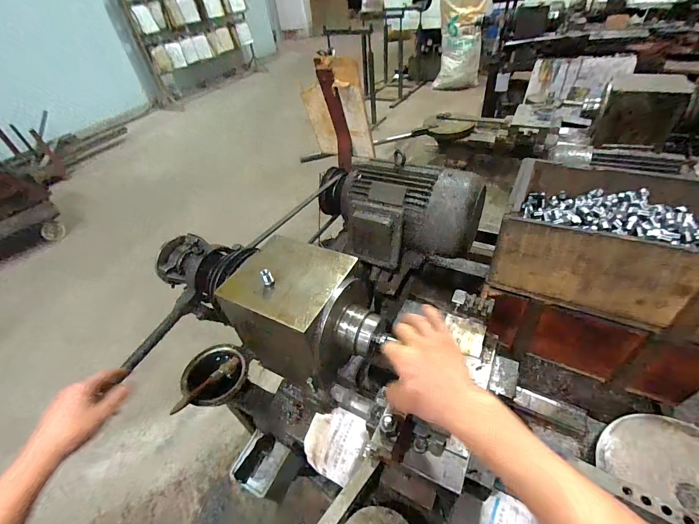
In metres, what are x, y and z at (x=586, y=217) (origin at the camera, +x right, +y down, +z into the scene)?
(0.390, -0.073, 0.538)

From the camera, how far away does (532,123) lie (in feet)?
3.505

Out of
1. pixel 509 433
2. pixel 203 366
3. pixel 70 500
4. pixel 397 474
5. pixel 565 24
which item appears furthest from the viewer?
pixel 565 24

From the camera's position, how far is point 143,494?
1.221 m

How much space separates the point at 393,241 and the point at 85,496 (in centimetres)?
153.6

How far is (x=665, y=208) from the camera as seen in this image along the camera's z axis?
543mm

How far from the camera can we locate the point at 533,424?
0.503 m

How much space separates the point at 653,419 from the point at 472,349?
0.237 meters

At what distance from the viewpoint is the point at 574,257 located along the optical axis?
1.630 ft

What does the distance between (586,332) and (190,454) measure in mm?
1417

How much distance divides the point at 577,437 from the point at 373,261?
457 mm

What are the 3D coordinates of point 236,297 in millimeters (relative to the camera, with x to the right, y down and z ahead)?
(-171, 54, 491)

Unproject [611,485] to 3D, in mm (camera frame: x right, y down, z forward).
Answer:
(308, 263, 384)

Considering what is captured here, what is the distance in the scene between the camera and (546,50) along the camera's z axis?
7.315 ft

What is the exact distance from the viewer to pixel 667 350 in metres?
0.507

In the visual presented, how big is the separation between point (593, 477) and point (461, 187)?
1.628 ft

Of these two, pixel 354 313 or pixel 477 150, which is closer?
pixel 354 313

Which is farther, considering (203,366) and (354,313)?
(203,366)

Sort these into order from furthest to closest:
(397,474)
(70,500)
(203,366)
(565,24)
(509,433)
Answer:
(565,24) → (70,500) → (203,366) → (397,474) → (509,433)

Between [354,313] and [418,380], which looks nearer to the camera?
[418,380]

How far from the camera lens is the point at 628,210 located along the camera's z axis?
52.1cm

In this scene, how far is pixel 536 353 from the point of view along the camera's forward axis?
65.9cm

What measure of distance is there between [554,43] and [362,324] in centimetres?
267.3
